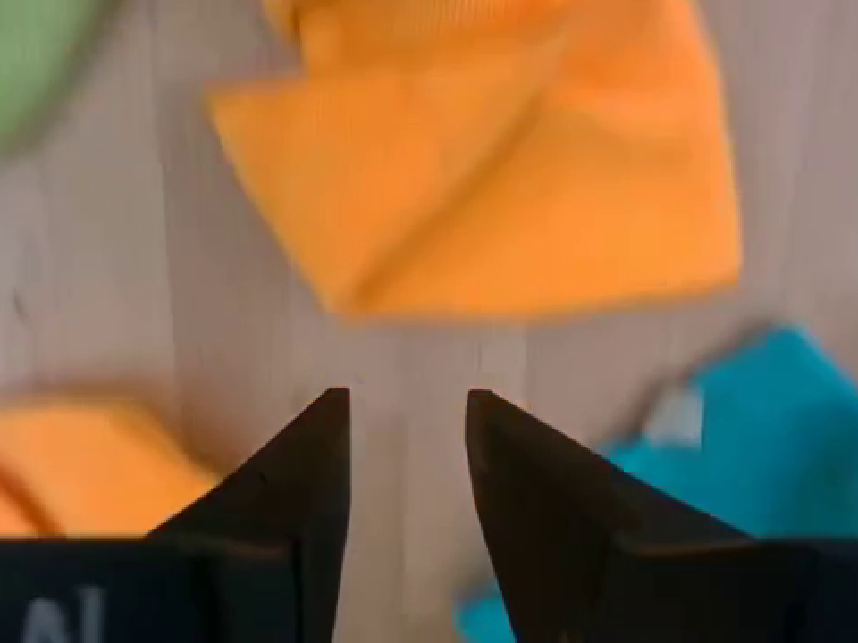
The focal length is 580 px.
Q1. displacement to the orange towel seen at <483, 168>, fingertip origin, gripper axes
A1. Right by 1.1 in; up by 1.4 in; forward by 4.0 in

Q2. Which side of the fingers is the cloth seen at <798, 470> on, and how far over?
A2. Right by 6.0 in

Q3. How much does the wrist need to advance for the fingertips to be even with the cloth seen at <798, 470>?
A3. ~3.6 in

Q4. In the gripper's frame, where vertically is the cloth seen at <798, 470> compared with the gripper's line of pointing?
A4. Down by 2.9 in

